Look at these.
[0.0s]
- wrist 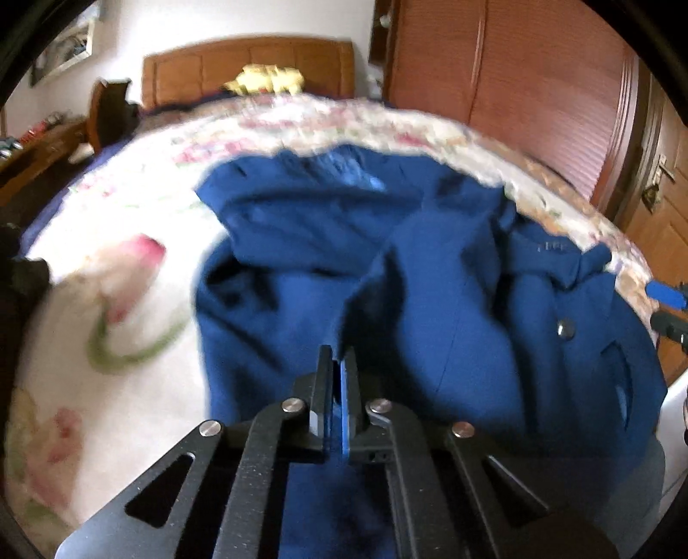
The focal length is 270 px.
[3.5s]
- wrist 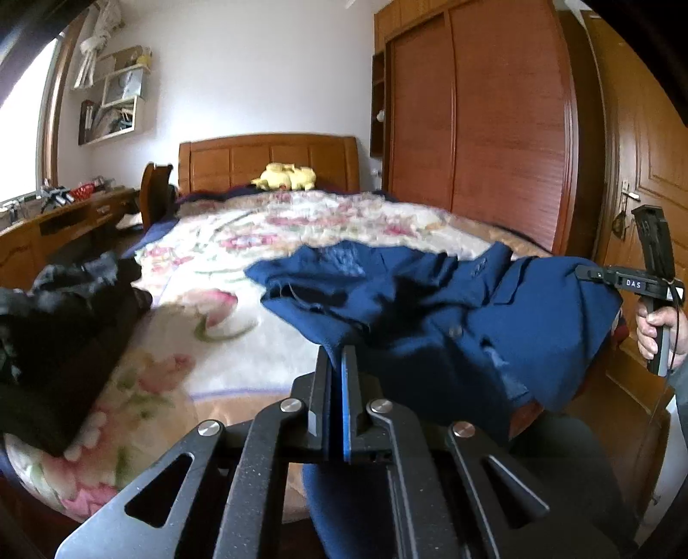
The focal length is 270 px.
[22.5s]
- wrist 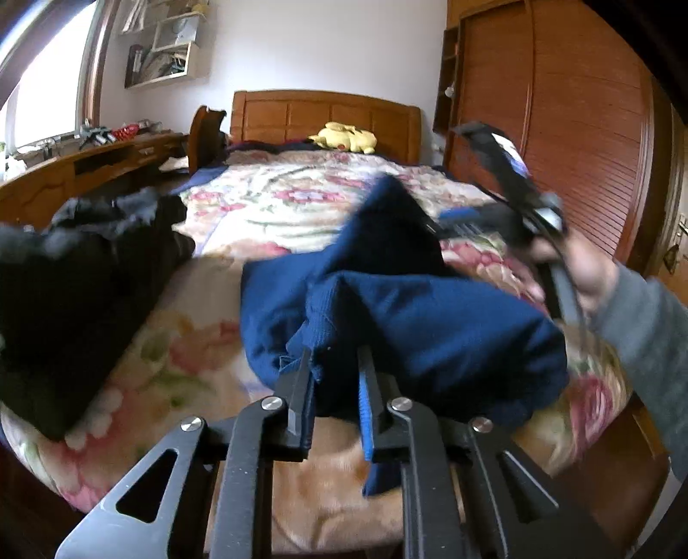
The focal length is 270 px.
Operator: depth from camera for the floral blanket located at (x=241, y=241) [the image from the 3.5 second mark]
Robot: Around 31.8 inches.
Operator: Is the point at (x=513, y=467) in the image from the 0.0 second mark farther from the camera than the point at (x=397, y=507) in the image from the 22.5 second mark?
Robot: No.
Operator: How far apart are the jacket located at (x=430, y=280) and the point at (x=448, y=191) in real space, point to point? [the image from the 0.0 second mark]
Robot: Around 10.0 inches.
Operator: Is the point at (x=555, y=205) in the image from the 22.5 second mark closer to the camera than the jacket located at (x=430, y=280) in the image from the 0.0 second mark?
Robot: No.
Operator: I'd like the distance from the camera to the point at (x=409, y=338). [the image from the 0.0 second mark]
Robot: Around 6.0 inches.
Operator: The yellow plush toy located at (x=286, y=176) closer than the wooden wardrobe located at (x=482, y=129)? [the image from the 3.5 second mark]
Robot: No.
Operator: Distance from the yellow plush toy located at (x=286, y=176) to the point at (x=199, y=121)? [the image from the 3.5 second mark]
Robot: Around 34.9 inches.
